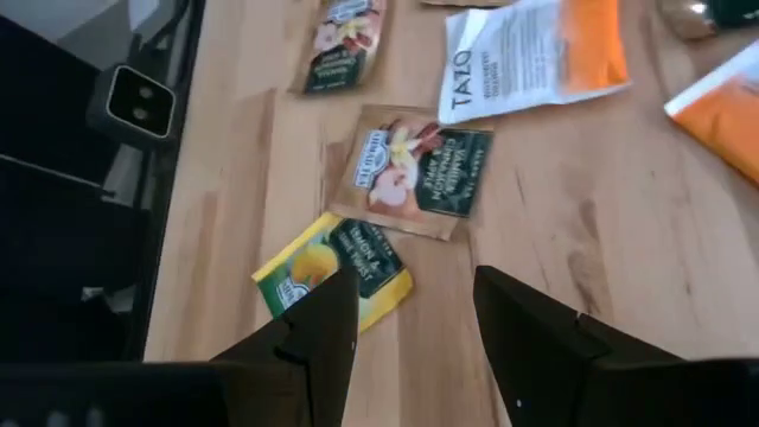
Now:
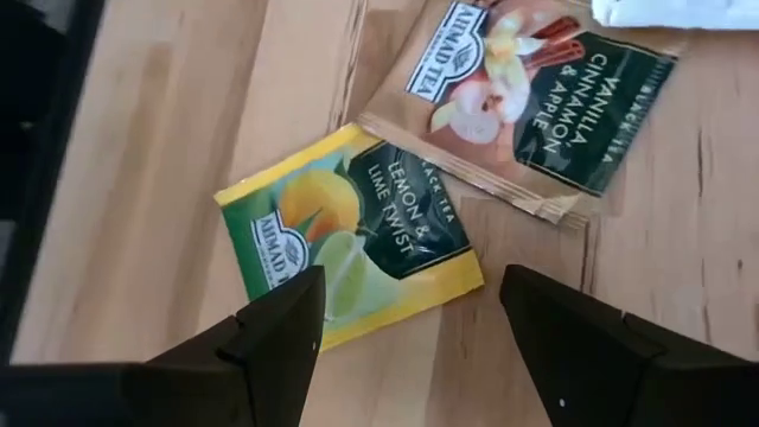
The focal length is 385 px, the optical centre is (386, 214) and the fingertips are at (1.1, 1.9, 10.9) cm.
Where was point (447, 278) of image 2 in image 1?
[396, 289]
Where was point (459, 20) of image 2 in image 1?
[374, 139]
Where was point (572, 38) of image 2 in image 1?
[435, 134]
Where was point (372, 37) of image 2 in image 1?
[331, 160]
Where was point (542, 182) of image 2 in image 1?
[436, 217]
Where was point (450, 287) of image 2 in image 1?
[398, 295]
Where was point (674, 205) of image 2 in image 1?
[511, 215]
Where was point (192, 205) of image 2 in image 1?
[239, 286]
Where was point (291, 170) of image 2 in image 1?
[295, 249]
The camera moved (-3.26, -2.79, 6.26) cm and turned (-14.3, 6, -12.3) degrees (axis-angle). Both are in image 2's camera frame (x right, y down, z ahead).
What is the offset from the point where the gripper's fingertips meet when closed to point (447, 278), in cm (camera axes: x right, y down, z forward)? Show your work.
In image 1: (396, 289)
Lens distortion: small
Corrected for the turn = (396, 289) rotated by (14.3, -6, 12.3) degrees = (350, 189)
Shift in x = 350 - 447 = -97 px
Pixels from centre = 350 - 386 = -36 px
Depth = (focal length * move right - pixels from centre * move ahead) / shift = (385 * (-3.26) - (-36) * 6.26) / (-97) = (-1255.1 - (-225.36)) / (-97) = -1029.74 / (-97) = 10.6 cm
Right of the camera = (x - centre x) * depth / focal length = (447 - 386) * 10.6 / 385 = 1.7 cm
Down from the camera = (y - centre y) * depth / focal length = (278 - 214) * 10.6 / 385 = 1.8 cm
Offset = (right, down, depth) - fingertips = (1.7, 1.8, 10.6) - (1.1, 1.9, 10.9) = (0.6, -0.1, -0.3) cm
Between the fingers? yes
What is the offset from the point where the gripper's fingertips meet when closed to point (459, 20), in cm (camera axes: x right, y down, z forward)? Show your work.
In image 1: (374, 139)
Lens distortion: small
Corrected for the turn = (374, 139) rotated by (14.3, -6, 12.3) degrees = (360, 26)
Shift in x = 360 - 459 = -99 px
Pixels from centre = 360 - 386 = -26 px
Depth = (focal length * move right - pixels from centre * move ahead) / shift = (385 * (-3.26) - (-26) * 6.26) / (-99) = (-1255.1 - (-162.76)) / (-99) = -1092.34 / (-99) = 11.0 cm
Right of the camera = (x - centre x) * depth / focal length = (459 - 386) * 11.0 / 385 = 2.1 cm
Down from the camera = (y - centre y) * depth / focal length = (20 - 214) * 11.0 / 385 = -5.5 cm
Offset = (right, down, depth) - fingertips = (2.1, -5.5, 11.0) - (1.1, 1.9, 10.9) = (1.0, -7.4, 0.1) cm
Between the fingers? no
